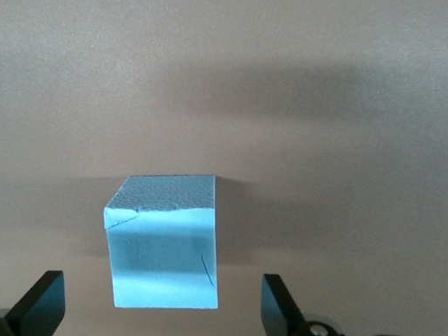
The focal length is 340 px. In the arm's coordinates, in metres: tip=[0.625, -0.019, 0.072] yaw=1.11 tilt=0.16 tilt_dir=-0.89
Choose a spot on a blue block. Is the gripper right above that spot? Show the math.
Blue block: at (161, 244)
Where the gripper would land: (168, 271)
Gap right in the picture ~ -0.003 m
Gap up in the picture ~ 0.017 m
Picture right, in the arm's axes = (cos(yaw), sin(yaw)) = (cos(1.11), sin(1.11)) = (0.445, 0.896)
Picture up, in the arm's axes = (-sin(yaw), cos(yaw)) = (-0.896, 0.445)
Move = gap right * picture right + gap up * picture up = -0.003 * (0.445, 0.896) + 0.017 * (-0.896, 0.445) = (-0.017, 0.005) m
New position = tip + move = (0.625, -0.019) + (-0.017, 0.005) = (0.608, -0.014) m
Length of the move = sqrt((-0.017)**2 + 0.005**2) = 0.018 m
Lined up (within 0.02 m)? 0.018 < 0.02, so yes
